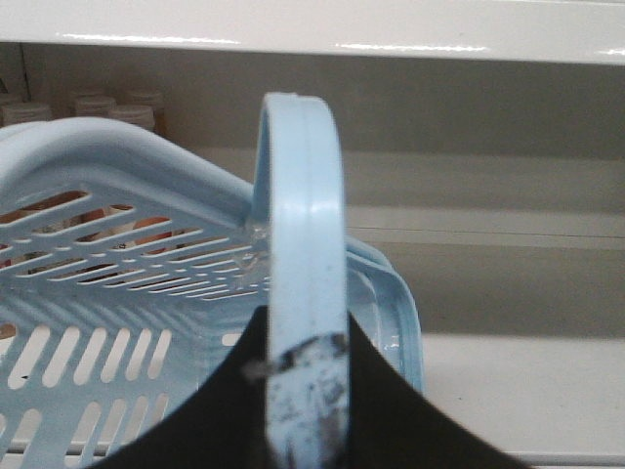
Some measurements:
Find the depth of point 386,222. (in cm) Return JSON.
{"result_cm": 66.3}
Find the depth of point 20,94. (in cm) Return JSON.
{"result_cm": 54.6}
Find the depth of point 448,334. (in cm) Return JSON.
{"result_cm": 47.0}
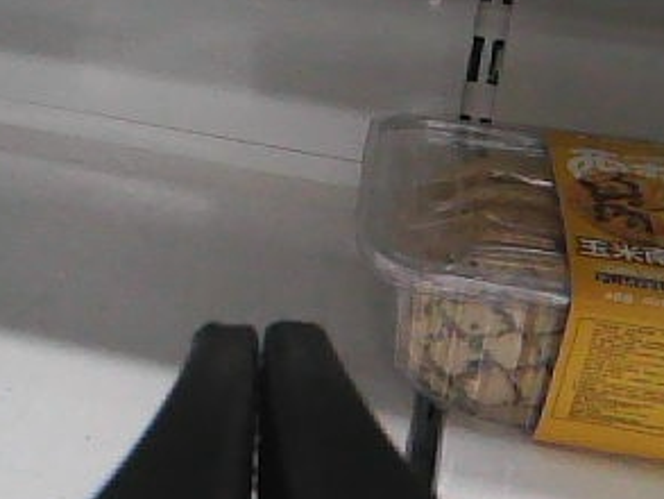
Find the depth of point 252,144. (in cm) Return JSON.
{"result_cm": 69.5}
Find the depth of point 16,130. (in cm) Return JSON.
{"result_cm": 72.0}
Find the depth of point 529,114. (in cm) Return JSON.
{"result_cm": 64.7}
